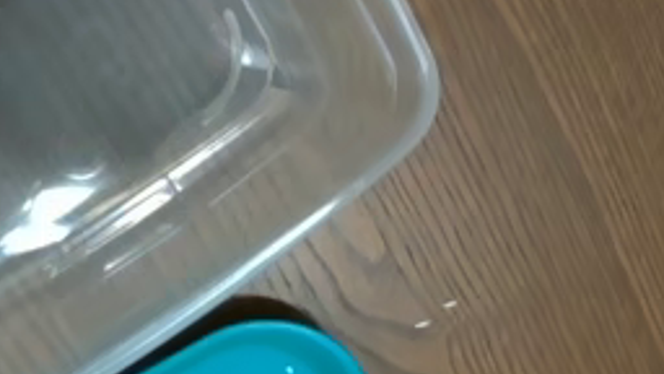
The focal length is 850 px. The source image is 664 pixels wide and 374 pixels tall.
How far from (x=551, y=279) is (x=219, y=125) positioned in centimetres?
16.3

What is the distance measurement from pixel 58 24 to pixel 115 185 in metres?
0.061

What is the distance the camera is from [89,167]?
30.3cm

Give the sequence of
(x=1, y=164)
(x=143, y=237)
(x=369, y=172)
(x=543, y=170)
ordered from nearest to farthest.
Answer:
(x=1, y=164) < (x=143, y=237) < (x=369, y=172) < (x=543, y=170)

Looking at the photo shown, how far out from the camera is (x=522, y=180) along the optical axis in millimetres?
368

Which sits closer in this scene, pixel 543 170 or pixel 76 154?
pixel 76 154

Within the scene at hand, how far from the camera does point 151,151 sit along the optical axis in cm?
31.0

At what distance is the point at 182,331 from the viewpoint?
32.3cm

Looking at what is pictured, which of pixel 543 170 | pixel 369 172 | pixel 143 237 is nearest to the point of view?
pixel 143 237

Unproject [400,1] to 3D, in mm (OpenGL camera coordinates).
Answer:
(24, 69, -333)

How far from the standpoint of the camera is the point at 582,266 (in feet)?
1.262

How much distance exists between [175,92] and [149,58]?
0.60 inches

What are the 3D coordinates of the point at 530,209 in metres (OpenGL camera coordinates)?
(0.082, -0.010, -0.371)

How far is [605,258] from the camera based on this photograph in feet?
1.272

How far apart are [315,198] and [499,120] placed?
0.085 meters

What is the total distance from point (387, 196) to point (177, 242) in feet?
0.288

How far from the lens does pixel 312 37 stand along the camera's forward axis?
1.064 ft

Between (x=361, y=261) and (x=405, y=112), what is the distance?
61 mm

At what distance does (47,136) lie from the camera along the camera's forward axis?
0.296 meters

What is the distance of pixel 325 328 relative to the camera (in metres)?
0.348

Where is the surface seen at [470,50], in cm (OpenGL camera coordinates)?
(5.3, 5.3, -35.1)

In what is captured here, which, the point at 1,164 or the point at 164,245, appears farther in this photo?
the point at 164,245
